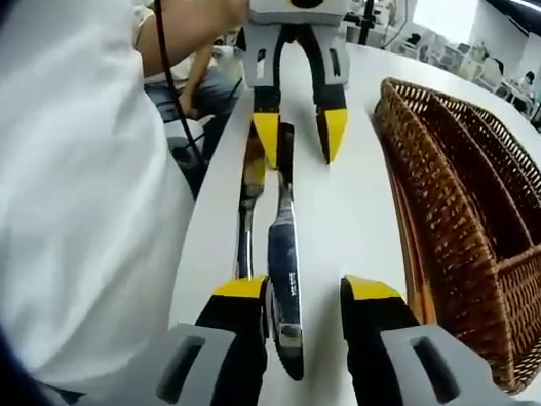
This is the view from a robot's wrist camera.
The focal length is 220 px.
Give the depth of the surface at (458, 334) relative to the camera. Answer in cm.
8.3 centimeters.
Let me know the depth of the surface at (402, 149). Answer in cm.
18.1 centimeters.
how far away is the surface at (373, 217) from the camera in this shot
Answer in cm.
15.7 centimeters.
